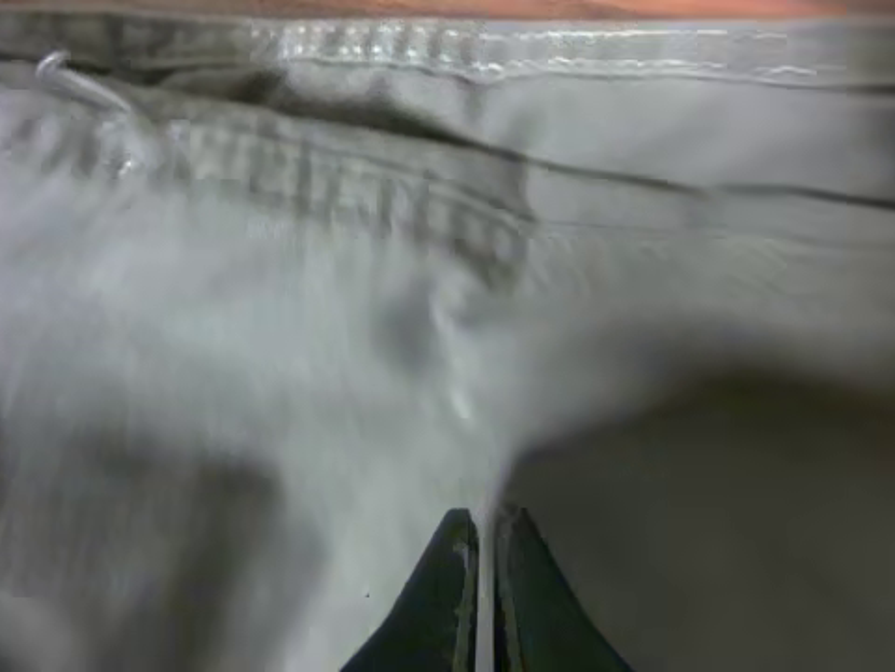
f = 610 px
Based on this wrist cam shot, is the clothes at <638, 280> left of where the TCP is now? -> No
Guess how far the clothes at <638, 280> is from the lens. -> About 0.13 m.
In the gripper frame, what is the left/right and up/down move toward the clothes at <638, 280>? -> 0.03 m to the right and 0.03 m up.
